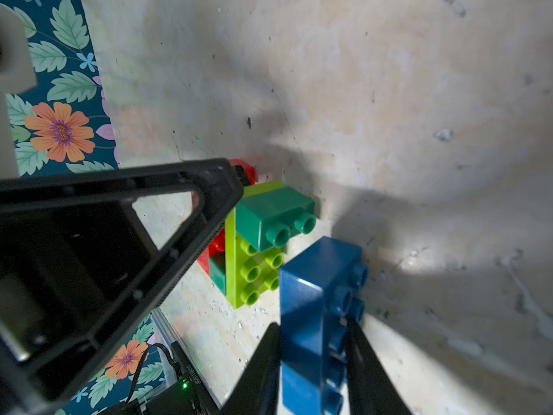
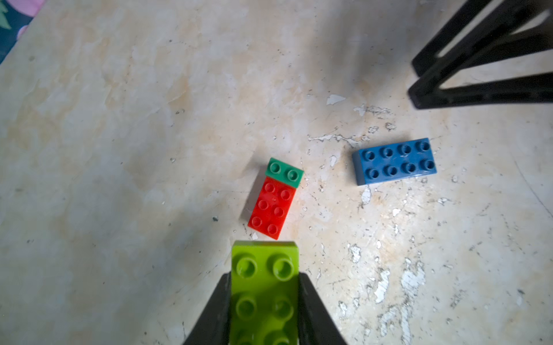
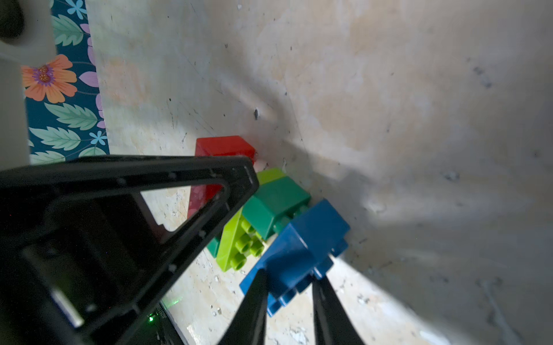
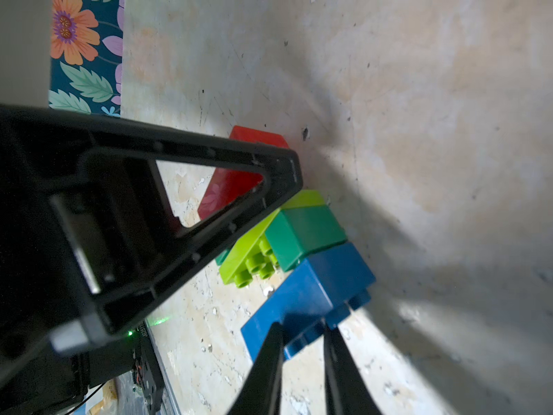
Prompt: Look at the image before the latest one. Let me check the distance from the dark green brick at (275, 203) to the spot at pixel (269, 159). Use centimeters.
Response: 3.4 cm

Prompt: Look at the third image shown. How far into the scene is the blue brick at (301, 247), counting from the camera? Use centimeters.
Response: 7.9 cm

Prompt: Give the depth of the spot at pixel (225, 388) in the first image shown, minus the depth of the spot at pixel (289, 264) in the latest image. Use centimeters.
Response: -2.6 cm

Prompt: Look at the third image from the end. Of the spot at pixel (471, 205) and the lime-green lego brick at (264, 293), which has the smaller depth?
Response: The lime-green lego brick at (264, 293)

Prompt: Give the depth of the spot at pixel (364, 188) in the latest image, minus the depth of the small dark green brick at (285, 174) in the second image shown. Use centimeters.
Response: -9.4 cm

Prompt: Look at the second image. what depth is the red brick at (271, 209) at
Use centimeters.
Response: 18.6 cm

